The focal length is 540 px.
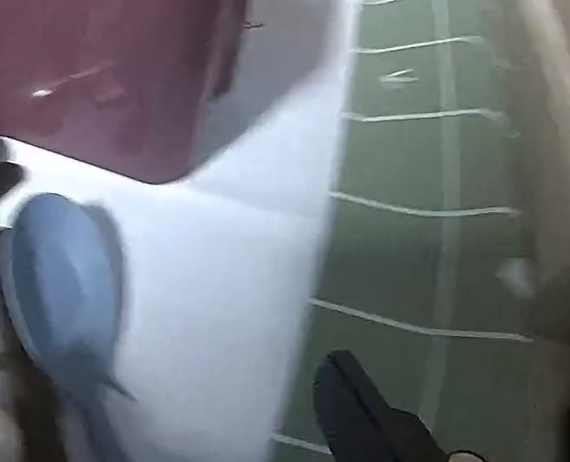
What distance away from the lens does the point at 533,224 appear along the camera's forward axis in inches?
7.60

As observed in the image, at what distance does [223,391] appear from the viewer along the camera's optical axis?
6.30 inches

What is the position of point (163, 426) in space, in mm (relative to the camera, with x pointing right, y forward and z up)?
(-34, 150, -59)

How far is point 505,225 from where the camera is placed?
0.639ft

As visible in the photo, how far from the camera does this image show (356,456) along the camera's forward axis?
0.09 meters

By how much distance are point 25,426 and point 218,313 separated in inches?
2.79

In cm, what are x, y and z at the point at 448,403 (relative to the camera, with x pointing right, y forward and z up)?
(5.7, 16.7, -5.6)

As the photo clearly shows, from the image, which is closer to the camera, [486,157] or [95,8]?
[95,8]

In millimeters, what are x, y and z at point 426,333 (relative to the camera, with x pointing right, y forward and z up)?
(50, 181, -35)

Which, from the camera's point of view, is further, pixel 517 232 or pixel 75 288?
pixel 517 232

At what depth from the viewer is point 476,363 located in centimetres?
17.3

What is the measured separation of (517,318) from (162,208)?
0.13 m

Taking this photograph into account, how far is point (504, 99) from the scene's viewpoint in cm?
23.1

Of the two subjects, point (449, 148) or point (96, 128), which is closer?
point (96, 128)

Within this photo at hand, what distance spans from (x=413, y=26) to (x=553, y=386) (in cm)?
18.5

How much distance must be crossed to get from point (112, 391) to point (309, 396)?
0.06 m

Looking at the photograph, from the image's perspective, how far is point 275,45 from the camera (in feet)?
0.83

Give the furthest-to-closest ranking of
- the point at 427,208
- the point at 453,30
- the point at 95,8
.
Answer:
1. the point at 453,30
2. the point at 427,208
3. the point at 95,8

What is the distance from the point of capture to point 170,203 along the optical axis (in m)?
0.19

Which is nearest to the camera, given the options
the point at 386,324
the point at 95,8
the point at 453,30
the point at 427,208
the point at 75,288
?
the point at 95,8

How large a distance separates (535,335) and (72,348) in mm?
171

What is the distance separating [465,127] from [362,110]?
4.8 cm

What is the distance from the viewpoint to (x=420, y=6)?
273 millimetres
